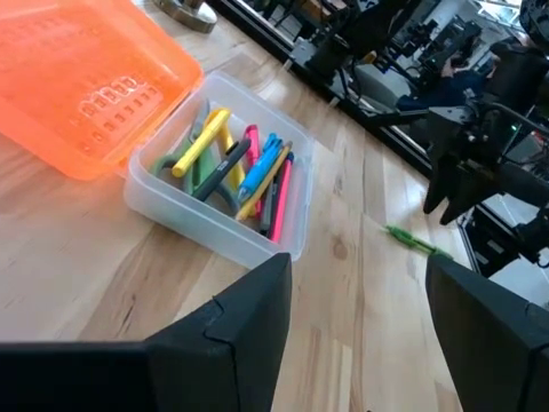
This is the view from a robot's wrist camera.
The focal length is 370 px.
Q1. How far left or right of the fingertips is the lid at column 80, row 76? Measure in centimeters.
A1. Close to 21.0 centimeters left.

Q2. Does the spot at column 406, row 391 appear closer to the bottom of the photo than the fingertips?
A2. Yes.

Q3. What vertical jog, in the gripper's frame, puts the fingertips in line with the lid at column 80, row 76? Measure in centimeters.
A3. It's 5.6 centimeters up.

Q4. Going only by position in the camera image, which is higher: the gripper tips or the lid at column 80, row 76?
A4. In the camera image, the lid at column 80, row 76 appears higher than the gripper tips.

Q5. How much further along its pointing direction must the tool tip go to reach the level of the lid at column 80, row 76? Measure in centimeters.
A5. 21.3 centimeters from the fingertips.

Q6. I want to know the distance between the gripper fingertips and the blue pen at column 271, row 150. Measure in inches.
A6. roughly 11.1 inches

